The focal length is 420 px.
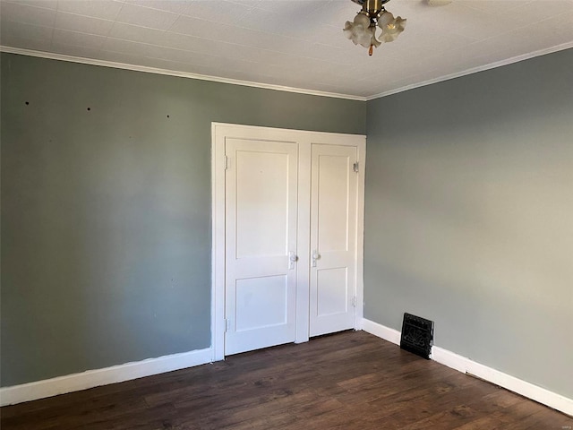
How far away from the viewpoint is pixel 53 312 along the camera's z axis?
302 cm

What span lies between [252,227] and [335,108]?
1.47m

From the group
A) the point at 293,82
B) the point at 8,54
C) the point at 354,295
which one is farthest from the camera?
the point at 354,295

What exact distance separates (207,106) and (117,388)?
2.33m

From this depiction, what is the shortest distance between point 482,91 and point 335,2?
1.74 metres

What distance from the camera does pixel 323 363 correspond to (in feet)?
11.8

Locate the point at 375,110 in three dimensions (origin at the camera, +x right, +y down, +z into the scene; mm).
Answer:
(911, -1067, 4262)

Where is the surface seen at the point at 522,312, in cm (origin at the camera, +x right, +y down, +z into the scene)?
(171, 70, 302)

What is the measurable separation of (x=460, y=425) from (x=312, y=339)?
1715 millimetres

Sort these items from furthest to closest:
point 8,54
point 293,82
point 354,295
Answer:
point 354,295
point 293,82
point 8,54

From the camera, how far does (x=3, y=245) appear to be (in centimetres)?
284

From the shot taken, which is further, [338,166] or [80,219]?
[338,166]

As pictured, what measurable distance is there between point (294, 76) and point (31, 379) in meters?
3.03

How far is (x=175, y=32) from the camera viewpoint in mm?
2518

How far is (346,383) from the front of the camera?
3227 mm

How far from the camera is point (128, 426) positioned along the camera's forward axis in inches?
104

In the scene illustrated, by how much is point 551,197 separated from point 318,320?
2.32 metres

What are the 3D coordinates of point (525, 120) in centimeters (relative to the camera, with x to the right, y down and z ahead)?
(171, -68, 298)

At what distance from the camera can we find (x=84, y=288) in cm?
311

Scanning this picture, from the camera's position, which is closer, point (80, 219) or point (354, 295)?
point (80, 219)

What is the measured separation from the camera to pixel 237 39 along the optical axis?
2.62m

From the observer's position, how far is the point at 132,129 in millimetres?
3229
